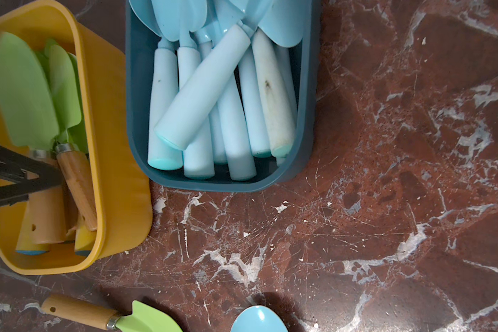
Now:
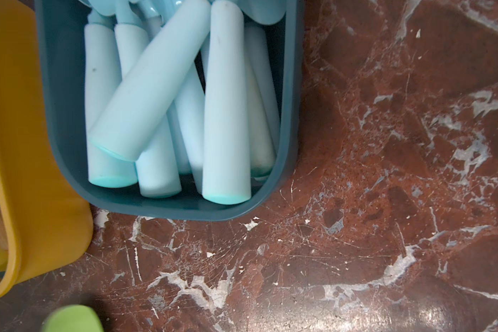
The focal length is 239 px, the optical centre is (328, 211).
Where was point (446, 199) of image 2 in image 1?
[453, 181]
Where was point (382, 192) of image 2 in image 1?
[395, 177]
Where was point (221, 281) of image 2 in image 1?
[254, 258]
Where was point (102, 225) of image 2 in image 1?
[160, 210]
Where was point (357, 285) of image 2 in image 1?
[373, 260]
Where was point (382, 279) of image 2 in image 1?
[396, 255]
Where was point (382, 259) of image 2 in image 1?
[395, 237]
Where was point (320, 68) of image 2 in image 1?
[340, 74]
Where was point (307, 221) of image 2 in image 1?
[329, 203]
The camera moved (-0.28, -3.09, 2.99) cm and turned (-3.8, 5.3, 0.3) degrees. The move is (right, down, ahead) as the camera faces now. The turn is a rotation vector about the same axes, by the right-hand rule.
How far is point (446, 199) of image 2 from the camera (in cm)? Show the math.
In image 1: (453, 181)
Lens distortion: small
With the camera's turn undone = (453, 181) rotated by (3.8, -5.3, -0.3) degrees = (427, 166)
Parallax in y = 166 − 199 = -33 px
Pixels from centre = 166 − 211 = -45 px
Depth = (focal length × move down − pixels from centre × move ahead) / parallax = (239 × (-3.09) − (-45) × 2.99) / (-33) = (-738.51 − (-134.55)) / (-33) = -603.96 / (-33) = 18.3 cm
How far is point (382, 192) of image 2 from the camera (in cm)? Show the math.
In image 1: (395, 177)
Lens distortion: small
With the camera's turn undone = (395, 177) rotated by (3.8, -5.3, -0.3) degrees = (372, 161)
Parallax in y = 161 − 192 = -31 px
Pixels from centre = 161 − 211 = -50 px
Depth = (focal length × move down − pixels from centre × move ahead) / parallax = (239 × (-3.09) − (-50) × 2.99) / (-31) = (-738.51 − (-149.5)) / (-31) = -589.01 / (-31) = 19.0 cm
